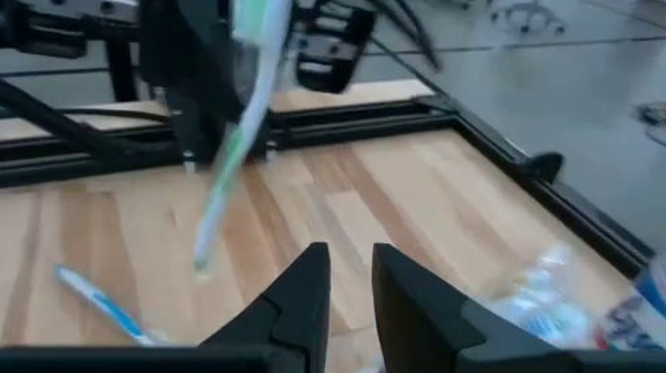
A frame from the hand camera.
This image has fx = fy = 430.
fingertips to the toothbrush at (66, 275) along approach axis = 238 mm
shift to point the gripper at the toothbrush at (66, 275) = left 230 mm, down 155 mm
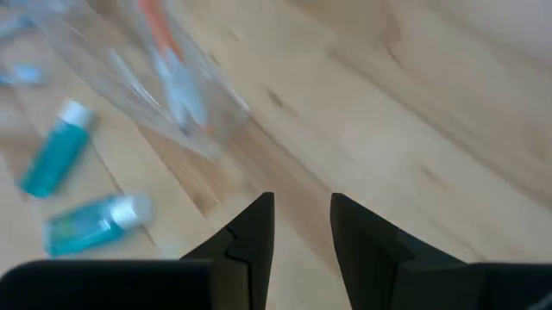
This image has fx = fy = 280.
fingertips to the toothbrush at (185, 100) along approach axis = 152 mm
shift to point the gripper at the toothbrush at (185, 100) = left 91 mm, up 16 mm
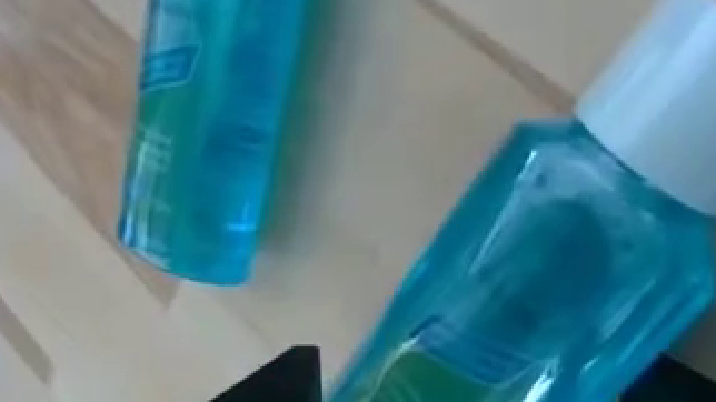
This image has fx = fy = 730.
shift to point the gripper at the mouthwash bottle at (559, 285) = right 9 mm, up 21 mm
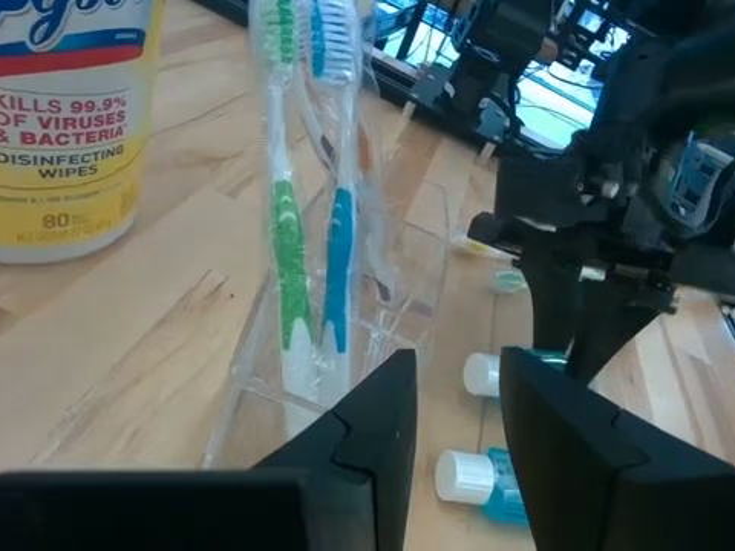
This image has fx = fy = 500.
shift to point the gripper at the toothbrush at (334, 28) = left 37 mm, up 77 mm
